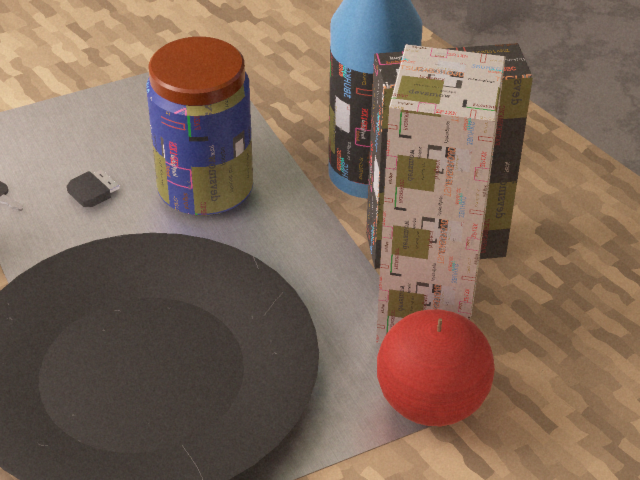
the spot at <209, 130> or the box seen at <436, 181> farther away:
The spot at <209, 130>
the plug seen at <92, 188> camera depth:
1016 mm
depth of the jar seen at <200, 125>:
938 mm
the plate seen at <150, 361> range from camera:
891 mm
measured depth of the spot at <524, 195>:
1029 mm
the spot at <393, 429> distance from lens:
854 mm
